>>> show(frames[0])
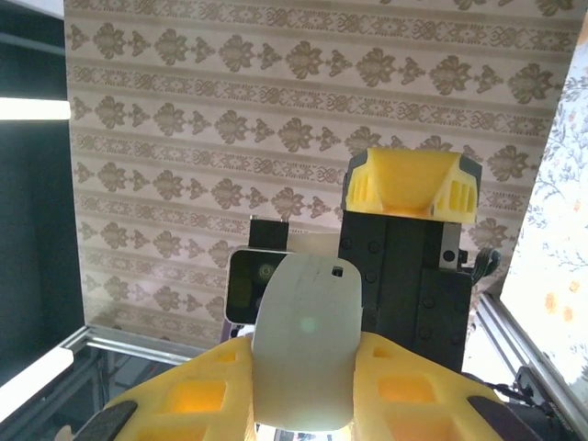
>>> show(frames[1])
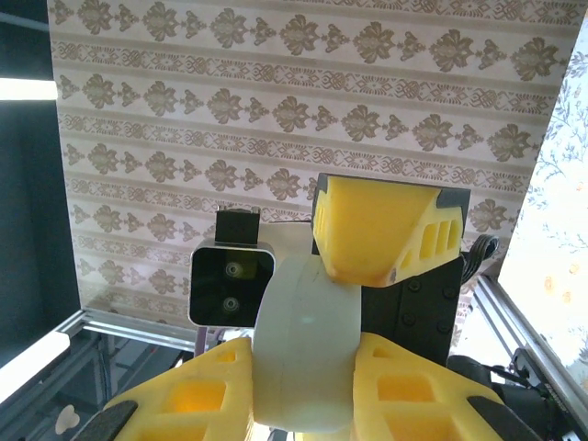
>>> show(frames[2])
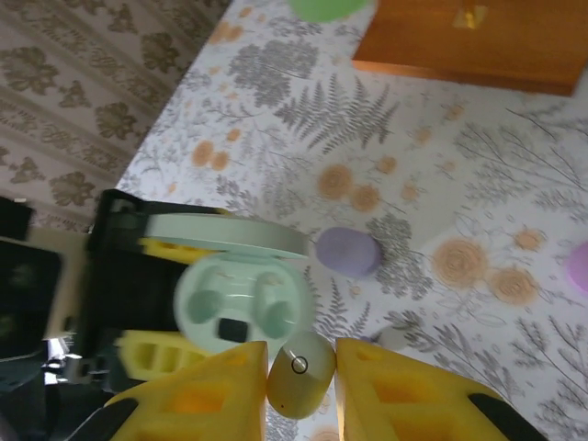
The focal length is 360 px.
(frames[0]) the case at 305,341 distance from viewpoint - 8 cm
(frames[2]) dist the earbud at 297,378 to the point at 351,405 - 2 cm
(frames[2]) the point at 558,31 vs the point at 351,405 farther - the point at 558,31
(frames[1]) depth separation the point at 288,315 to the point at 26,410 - 290 cm
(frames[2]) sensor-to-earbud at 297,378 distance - 8 cm
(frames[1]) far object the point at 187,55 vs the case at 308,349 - the point at 187,55
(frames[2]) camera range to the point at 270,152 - 44 cm
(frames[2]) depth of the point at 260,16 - 53 cm
